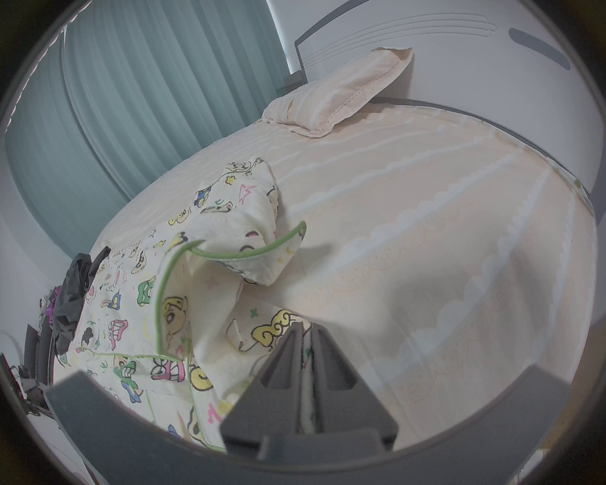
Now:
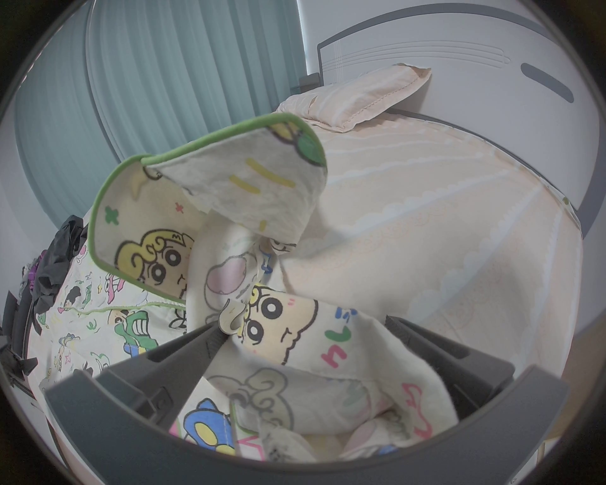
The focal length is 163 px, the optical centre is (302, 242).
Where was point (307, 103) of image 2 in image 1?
[286, 107]
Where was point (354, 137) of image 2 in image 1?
[331, 141]
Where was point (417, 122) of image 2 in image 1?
[405, 109]
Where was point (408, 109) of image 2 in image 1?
[395, 96]
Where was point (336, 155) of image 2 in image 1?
[305, 172]
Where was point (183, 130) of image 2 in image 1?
[174, 147]
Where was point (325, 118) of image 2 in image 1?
[303, 122]
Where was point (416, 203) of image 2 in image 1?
[386, 234]
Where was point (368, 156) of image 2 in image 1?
[340, 169]
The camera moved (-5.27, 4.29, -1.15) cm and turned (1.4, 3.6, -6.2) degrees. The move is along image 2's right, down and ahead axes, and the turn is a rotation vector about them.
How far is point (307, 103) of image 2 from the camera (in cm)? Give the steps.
In image 1: (286, 107)
Lens distortion: too large to triangulate
Depth ≈ 46.5 cm
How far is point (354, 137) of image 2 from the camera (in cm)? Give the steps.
In image 1: (331, 141)
Lens distortion: too large to triangulate
Depth ≈ 30.0 cm
